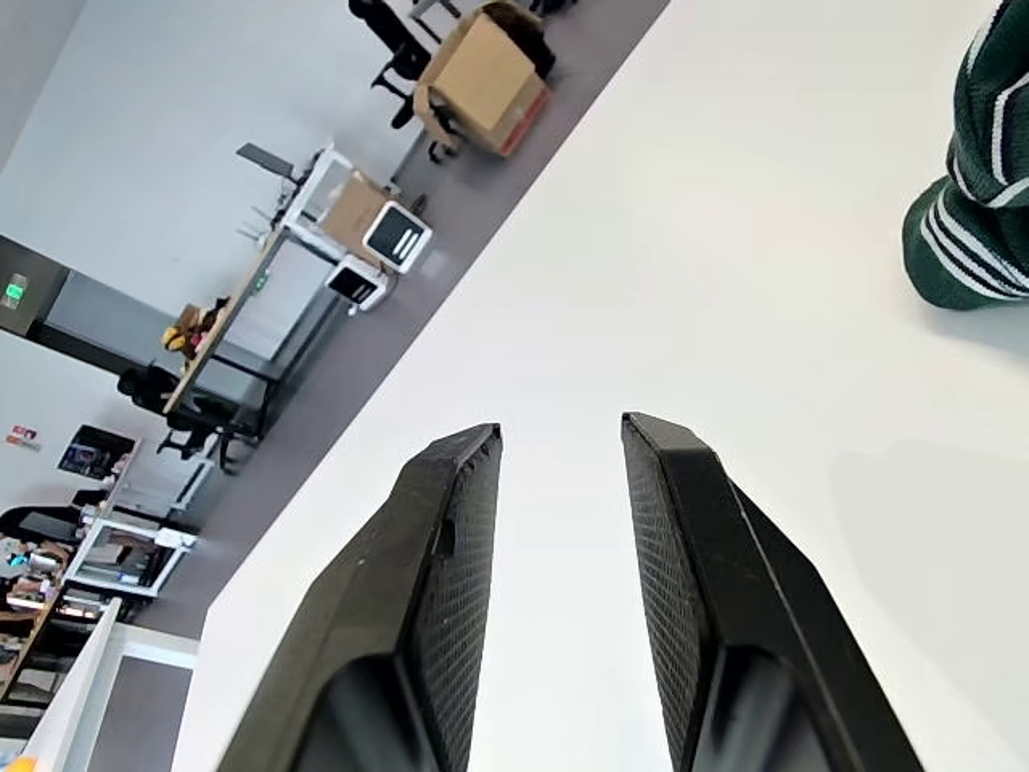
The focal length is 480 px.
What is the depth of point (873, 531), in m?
0.167
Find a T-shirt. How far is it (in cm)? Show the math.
Position in the image: (981, 193)
Edge pixels: (965, 53), (965, 309)
Apparent size = 309 − 53 = 256 px
Real size ≈ 8.2 cm
Depth = focal length × real size / apparent size = 480 × 8.2 / 256 = 15.4 cm
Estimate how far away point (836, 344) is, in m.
0.204
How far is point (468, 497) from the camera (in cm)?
7.5
